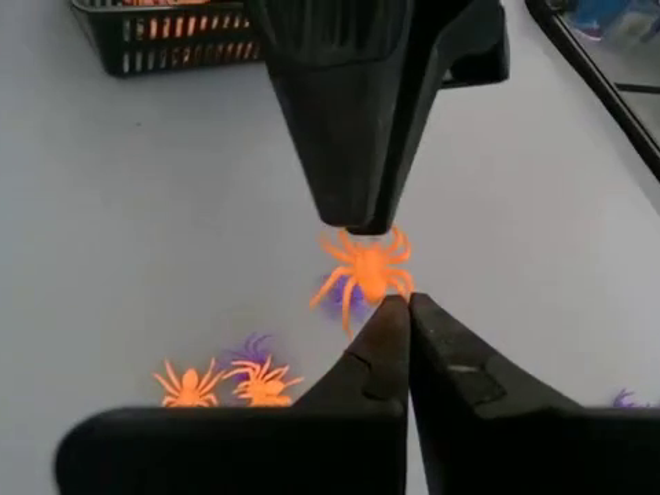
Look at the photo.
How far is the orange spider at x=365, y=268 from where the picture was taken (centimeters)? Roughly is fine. 26 cm.
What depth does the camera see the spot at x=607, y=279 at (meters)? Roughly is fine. 0.32 m.
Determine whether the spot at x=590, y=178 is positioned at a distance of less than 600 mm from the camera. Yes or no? Yes.
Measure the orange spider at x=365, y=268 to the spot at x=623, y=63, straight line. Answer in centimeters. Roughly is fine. 284 cm.
